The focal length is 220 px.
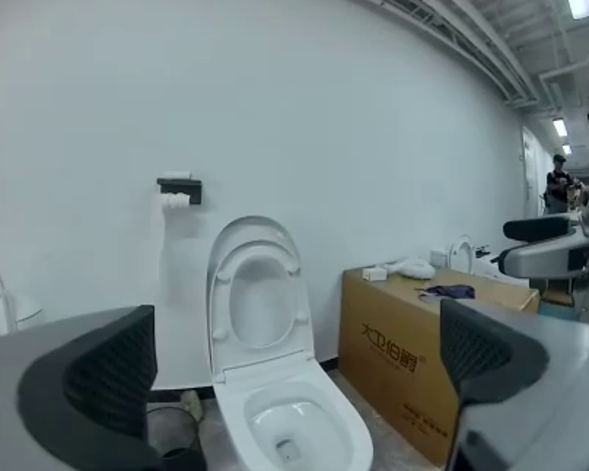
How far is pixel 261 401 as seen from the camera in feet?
2.236

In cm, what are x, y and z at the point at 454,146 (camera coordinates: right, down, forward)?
(137.9, -73.2, 153.0)

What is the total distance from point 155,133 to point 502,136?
3.583 meters

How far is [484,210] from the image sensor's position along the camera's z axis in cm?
184.6

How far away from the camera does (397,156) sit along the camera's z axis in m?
1.278

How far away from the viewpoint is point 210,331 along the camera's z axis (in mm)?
677

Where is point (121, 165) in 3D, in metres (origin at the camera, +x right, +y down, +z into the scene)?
(-0.726, -0.269, 0.762)

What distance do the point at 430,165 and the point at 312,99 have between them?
103.3cm

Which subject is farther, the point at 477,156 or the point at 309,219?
the point at 477,156

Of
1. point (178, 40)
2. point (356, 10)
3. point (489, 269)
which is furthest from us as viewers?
point (489, 269)

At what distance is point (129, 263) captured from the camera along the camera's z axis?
2.725 ft

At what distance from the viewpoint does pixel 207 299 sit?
0.696 m

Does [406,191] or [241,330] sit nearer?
[241,330]

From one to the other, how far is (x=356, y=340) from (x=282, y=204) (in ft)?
2.641

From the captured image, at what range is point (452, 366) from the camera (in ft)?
0.325

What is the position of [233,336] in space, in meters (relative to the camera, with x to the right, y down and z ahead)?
(-0.200, 0.336, 0.706)

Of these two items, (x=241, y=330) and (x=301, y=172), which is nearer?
(x=241, y=330)

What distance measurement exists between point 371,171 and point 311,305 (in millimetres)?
835

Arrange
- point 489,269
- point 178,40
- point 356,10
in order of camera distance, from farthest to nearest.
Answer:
point 489,269 > point 356,10 > point 178,40

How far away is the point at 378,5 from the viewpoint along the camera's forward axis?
3.262 ft

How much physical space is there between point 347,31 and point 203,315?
6.013 ft

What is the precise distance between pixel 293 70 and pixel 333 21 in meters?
0.532

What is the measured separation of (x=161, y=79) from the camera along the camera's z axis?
2.457ft
